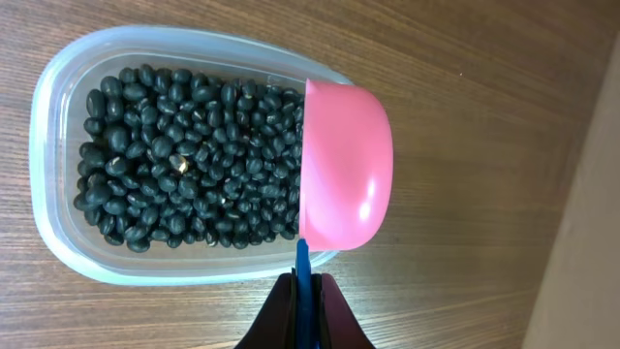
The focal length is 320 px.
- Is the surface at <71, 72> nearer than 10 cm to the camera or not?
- No.
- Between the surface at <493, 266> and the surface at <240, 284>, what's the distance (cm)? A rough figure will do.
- 32 cm.
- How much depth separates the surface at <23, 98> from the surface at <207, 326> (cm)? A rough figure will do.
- 8 cm.
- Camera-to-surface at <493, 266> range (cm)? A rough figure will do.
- 39 cm.
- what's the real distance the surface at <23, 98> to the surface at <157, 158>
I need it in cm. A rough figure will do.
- 9 cm.
